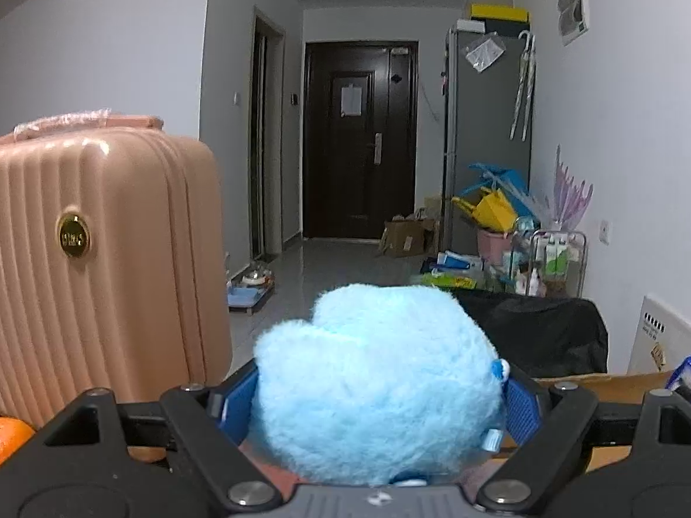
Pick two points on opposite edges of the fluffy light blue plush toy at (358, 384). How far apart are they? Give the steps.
Actual span ≈ 7.2 cm
Endpoints: (257, 384), (502, 384)
Span in pixels = 502 - 257 = 245 px
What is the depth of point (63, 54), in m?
2.216
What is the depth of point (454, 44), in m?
2.565
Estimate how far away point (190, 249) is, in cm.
28.7
